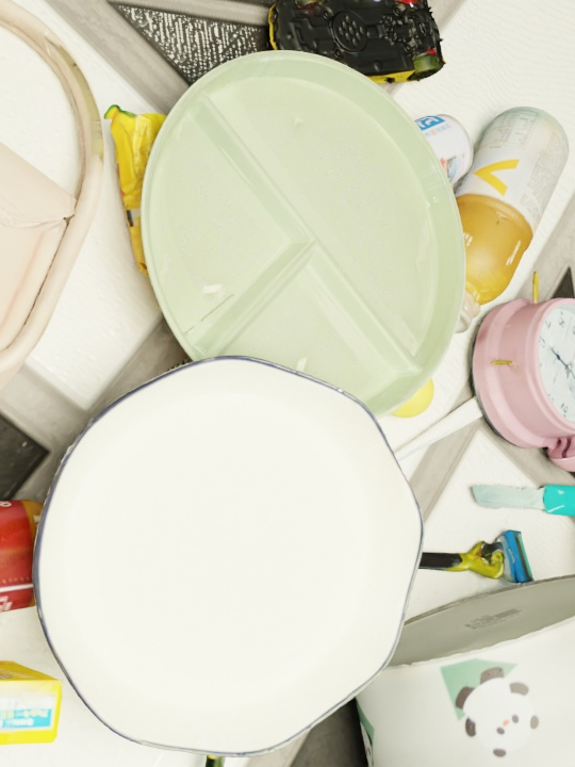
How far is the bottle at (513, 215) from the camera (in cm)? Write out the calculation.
Opposite edges: (552, 118), (456, 331)
Real size ≈ 17.6 cm
Size in pixels = √((552 − 456)² + (331 − 118)²) = 234 px
Focal length ≈ 980 px
Distance from the camera = focal length × real size ÷ size in pixels = 980 × 17.6 ÷ 234 = 73.7 cm
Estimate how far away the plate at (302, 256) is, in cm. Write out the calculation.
Opposite edges: (302, 51), (305, 373)
Real size ≈ 19.7 cm
Size in pixels = √((305 − 302)² + (373 − 51)²) = 322 px
Distance from the camera = focal length × real size ÷ size in pixels = 980 × 19.7 ÷ 322 = 60.0 cm
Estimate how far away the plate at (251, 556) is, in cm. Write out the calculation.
Opposite edges: (228, 356), (228, 756)
Real size ≈ 21.2 cm
Size in pixels = 756 − 356 = 400 px
Distance from the camera = focal length × real size ÷ size in pixels = 980 × 21.2 ÷ 400 = 51.9 cm
